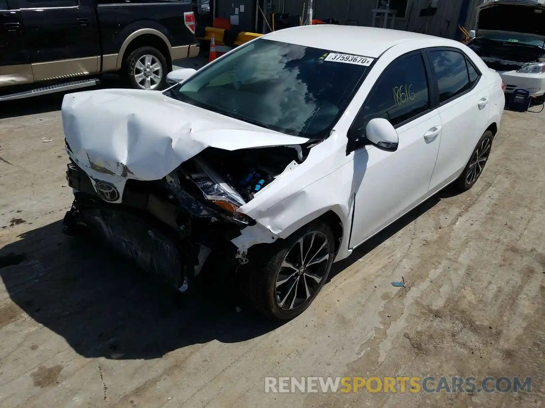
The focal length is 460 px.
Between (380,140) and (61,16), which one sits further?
(61,16)

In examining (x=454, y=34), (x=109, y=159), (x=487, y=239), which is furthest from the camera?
(x=454, y=34)

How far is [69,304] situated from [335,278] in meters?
2.05

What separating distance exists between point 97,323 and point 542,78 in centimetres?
925

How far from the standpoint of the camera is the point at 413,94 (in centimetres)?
378

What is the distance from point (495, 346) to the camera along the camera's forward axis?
326cm

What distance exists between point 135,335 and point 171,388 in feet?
1.65

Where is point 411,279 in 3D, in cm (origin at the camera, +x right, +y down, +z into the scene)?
(119, 64, 390)

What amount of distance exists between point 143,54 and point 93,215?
5.47 meters

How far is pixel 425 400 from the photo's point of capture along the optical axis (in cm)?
283

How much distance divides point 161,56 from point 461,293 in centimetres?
662

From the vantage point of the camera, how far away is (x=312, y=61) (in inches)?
143

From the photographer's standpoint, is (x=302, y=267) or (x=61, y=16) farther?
(x=61, y=16)

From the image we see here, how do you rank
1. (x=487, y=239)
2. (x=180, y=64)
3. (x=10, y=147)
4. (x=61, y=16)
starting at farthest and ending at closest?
(x=180, y=64) > (x=61, y=16) > (x=10, y=147) > (x=487, y=239)

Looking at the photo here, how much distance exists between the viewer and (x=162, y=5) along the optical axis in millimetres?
8070

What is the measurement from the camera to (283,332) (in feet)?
10.6

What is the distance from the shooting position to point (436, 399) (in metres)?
2.84

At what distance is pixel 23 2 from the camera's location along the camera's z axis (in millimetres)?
6465

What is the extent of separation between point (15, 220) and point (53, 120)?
10.4ft

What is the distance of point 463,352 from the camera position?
319cm

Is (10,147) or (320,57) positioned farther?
(10,147)

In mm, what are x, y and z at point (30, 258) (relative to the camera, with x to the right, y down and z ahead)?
(-1953, 439, 3711)

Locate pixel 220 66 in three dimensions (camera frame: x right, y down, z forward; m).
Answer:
(-0.46, -1.21, 4.05)
